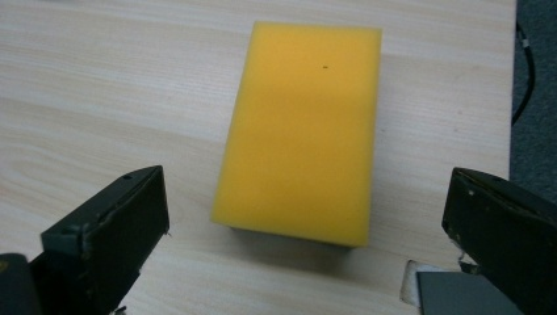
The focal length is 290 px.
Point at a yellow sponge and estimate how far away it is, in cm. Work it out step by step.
Pixel: (294, 188)
Edge pixels: (230, 127), (373, 138)
Apparent span = sqrt((373 - 230)**2 + (138 - 127)**2) = 143 px
True span ~ 6.7 cm
Depth = focal length * true span / apparent span = 290 * 6.7 / 143 = 13.6 cm
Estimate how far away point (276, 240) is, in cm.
15.4
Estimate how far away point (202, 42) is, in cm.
20.0
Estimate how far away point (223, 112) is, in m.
0.181
